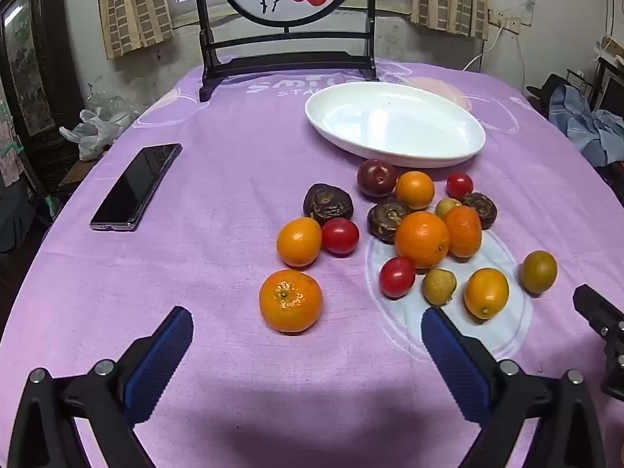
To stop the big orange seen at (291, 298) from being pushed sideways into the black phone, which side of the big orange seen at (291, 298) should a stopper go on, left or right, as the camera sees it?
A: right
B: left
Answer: B
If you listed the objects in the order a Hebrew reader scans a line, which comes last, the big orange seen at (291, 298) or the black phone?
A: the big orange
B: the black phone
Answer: B
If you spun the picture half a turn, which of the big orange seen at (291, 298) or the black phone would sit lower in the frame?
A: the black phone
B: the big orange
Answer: A
